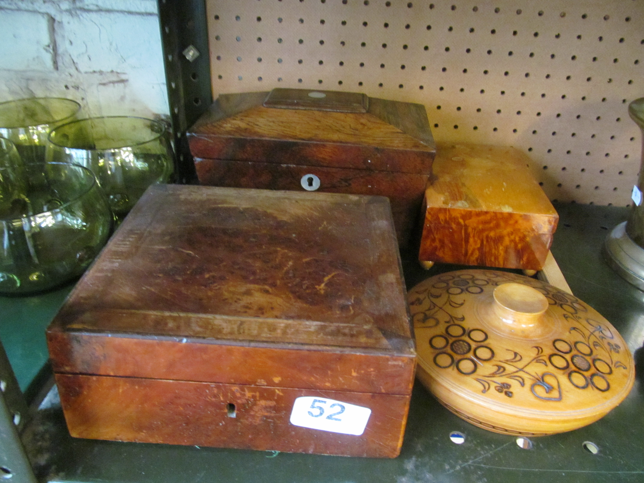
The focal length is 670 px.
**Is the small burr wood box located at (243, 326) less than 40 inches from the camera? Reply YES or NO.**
YES

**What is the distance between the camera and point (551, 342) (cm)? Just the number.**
50.3

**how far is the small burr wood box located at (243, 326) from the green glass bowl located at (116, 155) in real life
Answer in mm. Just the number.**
308

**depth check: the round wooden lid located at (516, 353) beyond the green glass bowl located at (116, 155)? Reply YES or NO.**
NO

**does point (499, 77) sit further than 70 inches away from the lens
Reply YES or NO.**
NO

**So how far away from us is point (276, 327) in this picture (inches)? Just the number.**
17.6

